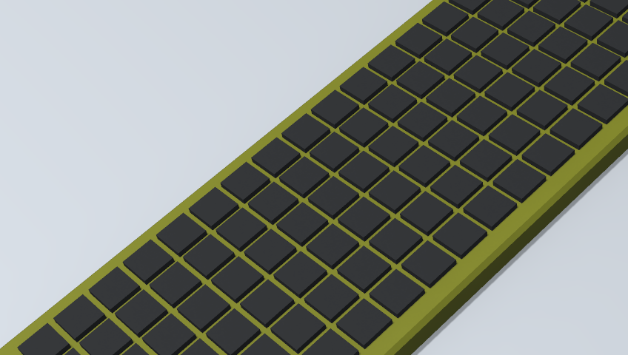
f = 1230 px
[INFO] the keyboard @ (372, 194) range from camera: 53 centimeters
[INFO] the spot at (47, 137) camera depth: 61 centimeters
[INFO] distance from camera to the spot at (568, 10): 59 centimeters
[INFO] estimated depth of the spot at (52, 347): 51 centimeters
